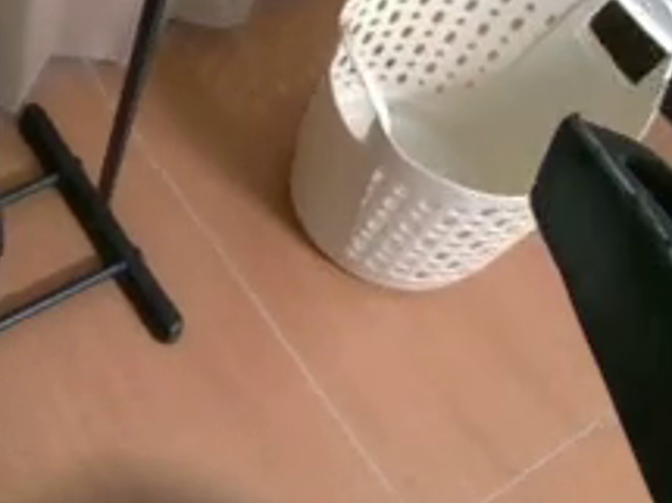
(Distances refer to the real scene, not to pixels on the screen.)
The direct distance between the spot at <179, 329> and the spot at <235, 485> works out to 0.21 metres.
The spot at <539, 92> sits 1.50 metres from the camera.
The distance between the camera and the spot at <179, 329> comes out to 1.34 metres.
The range from the camera to the spot at <54, 14> is 1.37 metres.
